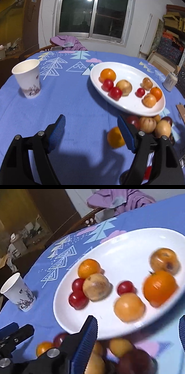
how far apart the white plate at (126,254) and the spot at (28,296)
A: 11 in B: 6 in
A: 11 in
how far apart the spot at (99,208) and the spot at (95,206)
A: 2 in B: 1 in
B: 1 in
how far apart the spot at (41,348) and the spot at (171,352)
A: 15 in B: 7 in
B: 7 in
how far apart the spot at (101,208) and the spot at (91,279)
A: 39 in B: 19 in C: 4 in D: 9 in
A: 39 in
